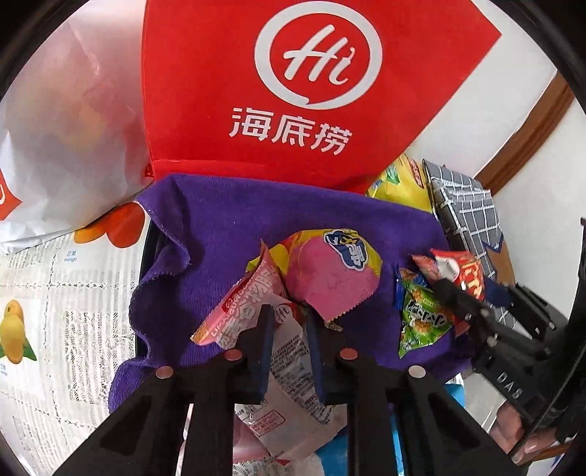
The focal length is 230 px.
- how far away is the spot at pixel (149, 323) from the spot at pixel (160, 81)
Give it in centimetres.
- 15.1 cm
- From the camera, how far is the spot at pixel (160, 81), in centimetres?
- 9.3 cm
- am i right that the spot at pixel (215, 96) is further from camera than the spot at pixel (263, 142)
- No
